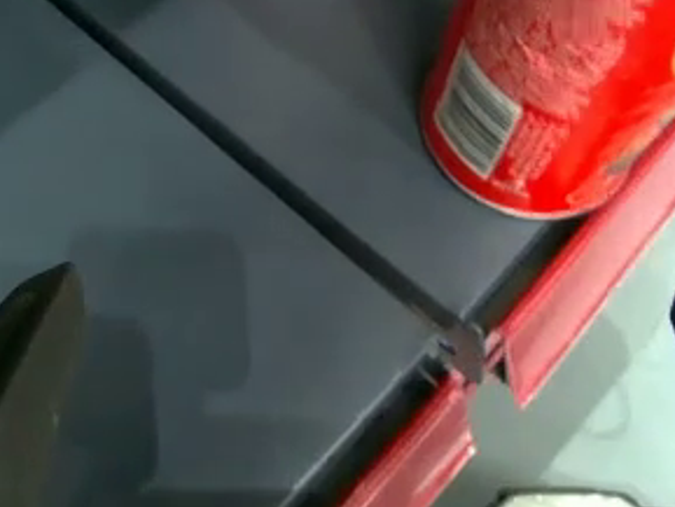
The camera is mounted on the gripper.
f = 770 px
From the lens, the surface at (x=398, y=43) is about 9.9 in away.
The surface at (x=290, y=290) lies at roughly 8.4 in from the camera.
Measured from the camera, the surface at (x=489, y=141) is 8.2 in away.
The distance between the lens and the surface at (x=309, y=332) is 8.2 in.
